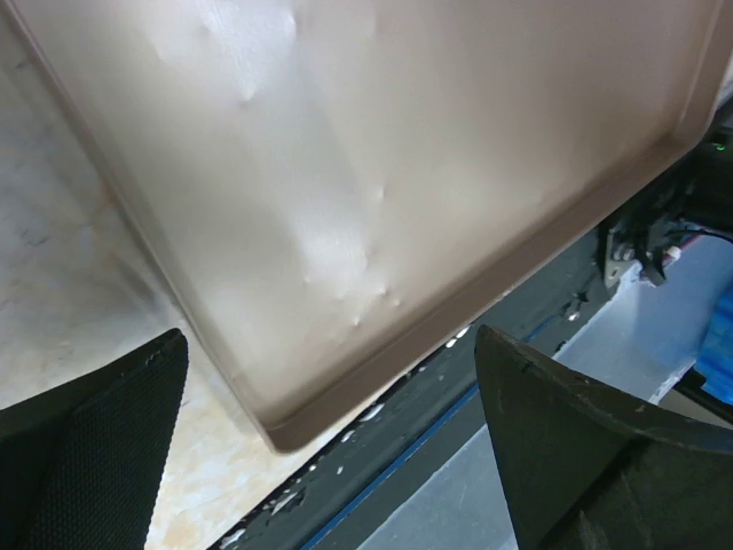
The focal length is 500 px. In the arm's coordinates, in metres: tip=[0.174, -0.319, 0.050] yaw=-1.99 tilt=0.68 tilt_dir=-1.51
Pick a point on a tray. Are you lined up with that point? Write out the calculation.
Tray: at (357, 154)
Spot straight below the gripper: (270, 283)
Gap right in the image: about 0.035 m
Gap up in the image: about 0.040 m
Image right, in the arm's axes = (cos(yaw), sin(yaw)) = (cos(-1.99), sin(-1.99)) = (-0.407, -0.913)
Image up, in the arm's axes = (-sin(yaw), cos(yaw)) = (0.913, -0.407)
Move = gap right * image right + gap up * image up = 0.035 * (-0.407, -0.913) + 0.040 * (0.913, -0.407) = (0.022, -0.048) m
Target = tip + move = (0.174, -0.319) + (0.022, -0.048) = (0.196, -0.367) m
Length of the move = sqrt(0.022^2 + (-0.048)^2) = 0.053 m
Lined up (within 0.02 m)? 0.053 >= 0.02, so no
